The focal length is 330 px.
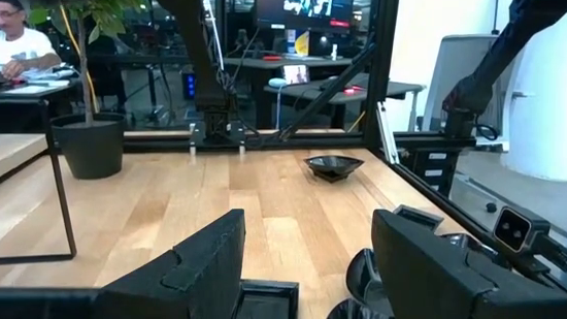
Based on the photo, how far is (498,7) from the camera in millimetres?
2440

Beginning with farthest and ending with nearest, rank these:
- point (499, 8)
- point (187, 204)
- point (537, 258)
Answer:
point (499, 8) > point (187, 204) > point (537, 258)

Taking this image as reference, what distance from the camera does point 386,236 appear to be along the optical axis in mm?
94

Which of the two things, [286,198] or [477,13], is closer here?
[286,198]

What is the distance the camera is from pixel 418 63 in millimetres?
2561

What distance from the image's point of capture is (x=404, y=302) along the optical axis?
3.29 inches

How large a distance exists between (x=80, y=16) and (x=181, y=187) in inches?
12.23

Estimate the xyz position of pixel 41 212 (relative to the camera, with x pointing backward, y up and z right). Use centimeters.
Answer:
(-48.1, -7.7, -35.6)

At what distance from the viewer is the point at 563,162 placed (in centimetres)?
235.1

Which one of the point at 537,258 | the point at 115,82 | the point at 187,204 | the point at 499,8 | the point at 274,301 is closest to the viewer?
the point at 274,301

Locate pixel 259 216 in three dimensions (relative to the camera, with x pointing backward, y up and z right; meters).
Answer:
(-0.495, -0.084, -0.036)

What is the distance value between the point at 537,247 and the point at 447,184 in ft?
1.579

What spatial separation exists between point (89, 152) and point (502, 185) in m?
2.590

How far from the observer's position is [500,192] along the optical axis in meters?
2.230

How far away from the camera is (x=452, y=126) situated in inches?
32.24

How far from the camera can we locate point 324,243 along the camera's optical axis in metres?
0.432

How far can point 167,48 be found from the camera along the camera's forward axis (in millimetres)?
3088

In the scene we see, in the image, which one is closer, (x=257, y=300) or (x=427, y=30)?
(x=257, y=300)

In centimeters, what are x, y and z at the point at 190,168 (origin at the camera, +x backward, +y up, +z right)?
(-66.2, -1.9, -18.6)

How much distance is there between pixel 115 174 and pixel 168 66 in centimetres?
277.1

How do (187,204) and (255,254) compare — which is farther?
(187,204)

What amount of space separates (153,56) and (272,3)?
1.984m

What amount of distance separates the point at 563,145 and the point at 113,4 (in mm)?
2874
